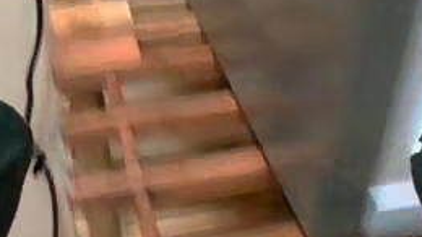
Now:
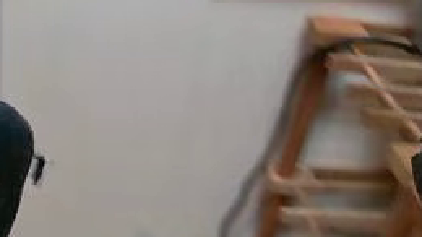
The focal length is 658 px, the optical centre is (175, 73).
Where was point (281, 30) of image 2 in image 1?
out of view
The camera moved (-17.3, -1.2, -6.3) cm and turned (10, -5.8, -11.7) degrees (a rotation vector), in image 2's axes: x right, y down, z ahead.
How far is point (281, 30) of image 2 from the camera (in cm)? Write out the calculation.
In image 1: out of view, so can't triangulate
Depth ≈ 65.7 cm
